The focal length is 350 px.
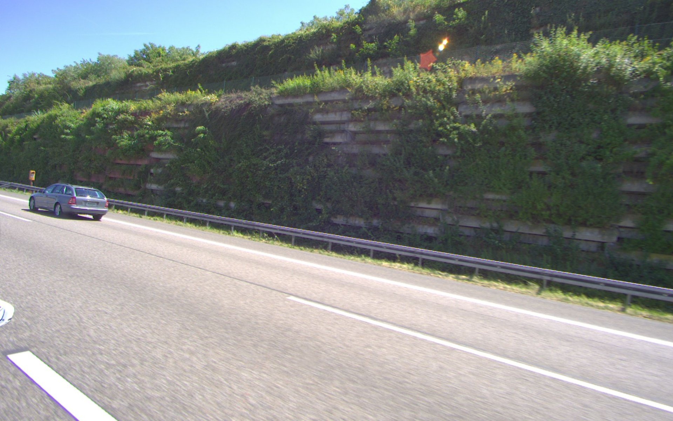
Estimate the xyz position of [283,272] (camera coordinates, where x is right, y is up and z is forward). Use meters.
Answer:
(-1.41, -1.28, 8.88)

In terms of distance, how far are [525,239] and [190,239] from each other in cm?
1371

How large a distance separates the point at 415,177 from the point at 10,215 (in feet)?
54.5

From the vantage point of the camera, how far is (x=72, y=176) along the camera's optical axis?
111 feet

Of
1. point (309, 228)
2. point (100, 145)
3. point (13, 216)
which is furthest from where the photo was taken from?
point (100, 145)

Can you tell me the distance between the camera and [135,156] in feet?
92.4

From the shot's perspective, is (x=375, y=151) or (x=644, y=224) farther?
(x=375, y=151)

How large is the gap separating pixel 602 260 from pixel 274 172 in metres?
15.8

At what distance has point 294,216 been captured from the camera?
765 inches

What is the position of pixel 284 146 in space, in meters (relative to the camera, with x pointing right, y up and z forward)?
(-3.22, 4.28, 20.85)

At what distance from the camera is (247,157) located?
71.6 ft

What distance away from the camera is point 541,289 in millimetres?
10498

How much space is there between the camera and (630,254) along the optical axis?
1193cm

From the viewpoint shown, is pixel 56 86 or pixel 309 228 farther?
pixel 56 86

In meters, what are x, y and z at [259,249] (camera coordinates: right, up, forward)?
(-2.92, -1.07, 12.89)

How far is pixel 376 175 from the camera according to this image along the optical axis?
687 inches

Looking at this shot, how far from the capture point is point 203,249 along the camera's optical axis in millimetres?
11111

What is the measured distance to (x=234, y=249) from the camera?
12.1 metres

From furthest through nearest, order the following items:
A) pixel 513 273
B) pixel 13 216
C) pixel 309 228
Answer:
1. pixel 309 228
2. pixel 13 216
3. pixel 513 273

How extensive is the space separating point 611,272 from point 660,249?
172cm

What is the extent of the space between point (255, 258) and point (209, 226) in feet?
30.9

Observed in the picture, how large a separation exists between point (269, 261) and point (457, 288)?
5501mm

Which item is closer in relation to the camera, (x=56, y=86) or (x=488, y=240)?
(x=488, y=240)
